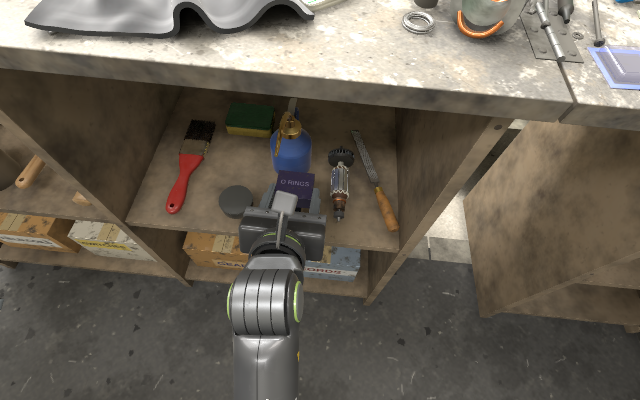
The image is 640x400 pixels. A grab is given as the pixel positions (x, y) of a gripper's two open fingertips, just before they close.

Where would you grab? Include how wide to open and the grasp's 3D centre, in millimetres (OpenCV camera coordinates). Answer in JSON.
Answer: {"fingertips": [[169, 162], [215, 162]], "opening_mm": 90, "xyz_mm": [-254, -74, 652]}

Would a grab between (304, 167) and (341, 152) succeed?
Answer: No

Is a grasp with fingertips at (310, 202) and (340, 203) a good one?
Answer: No

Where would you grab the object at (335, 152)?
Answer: [[325, 188], [353, 190]]

